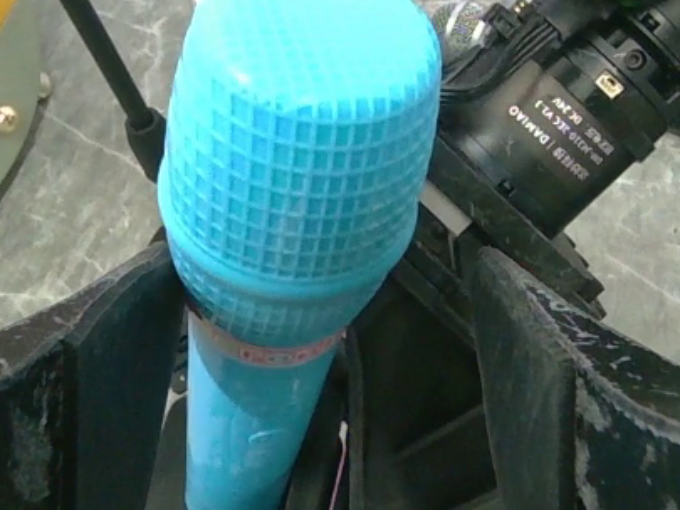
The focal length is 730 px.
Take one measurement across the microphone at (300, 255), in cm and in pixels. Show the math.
Physical span: about 3.5 cm
Opposite edges: (167, 231), (388, 272)
Span in the image = sqrt((388 - 167)^2 + (272 - 231)^2) = 225 px
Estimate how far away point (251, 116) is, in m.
0.092
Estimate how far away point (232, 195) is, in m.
0.100
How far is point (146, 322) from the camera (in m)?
0.121
